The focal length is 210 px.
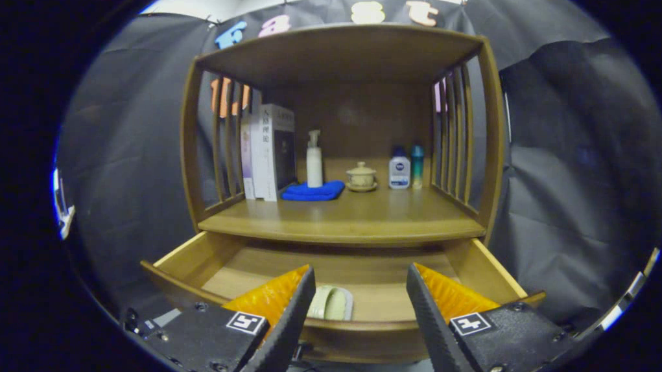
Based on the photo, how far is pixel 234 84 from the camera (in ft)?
1.43

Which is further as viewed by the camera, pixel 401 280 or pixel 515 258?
pixel 515 258

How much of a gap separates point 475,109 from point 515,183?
40.5cm

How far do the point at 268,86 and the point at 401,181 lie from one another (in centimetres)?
52.8

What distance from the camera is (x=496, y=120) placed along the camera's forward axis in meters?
0.23

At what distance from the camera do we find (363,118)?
58.5 centimetres

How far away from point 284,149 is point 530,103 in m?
0.95

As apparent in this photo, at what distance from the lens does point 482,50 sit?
20.1 centimetres

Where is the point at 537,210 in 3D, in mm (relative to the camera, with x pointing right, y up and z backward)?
(780, -113, -493)

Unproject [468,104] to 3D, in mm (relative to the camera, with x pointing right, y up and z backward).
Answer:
(256, 185, -307)

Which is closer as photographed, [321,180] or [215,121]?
[215,121]

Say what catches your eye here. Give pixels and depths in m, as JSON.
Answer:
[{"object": "white pump bottle", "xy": [314, 160], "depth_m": 0.590}, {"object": "folded blue cloth", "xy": [312, 191], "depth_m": 0.514}, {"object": "countertop stand books", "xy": [269, 151], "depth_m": 0.487}, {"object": "small lidded pot", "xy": [361, 177], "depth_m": 0.547}, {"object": "top shelf", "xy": [340, 50], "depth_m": 0.335}]

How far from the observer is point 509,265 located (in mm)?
593

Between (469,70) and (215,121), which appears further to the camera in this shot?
(469,70)

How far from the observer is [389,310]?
24.7 centimetres

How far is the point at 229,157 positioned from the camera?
1.561ft

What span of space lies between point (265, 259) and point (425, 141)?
564mm

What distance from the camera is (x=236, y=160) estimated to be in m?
0.51
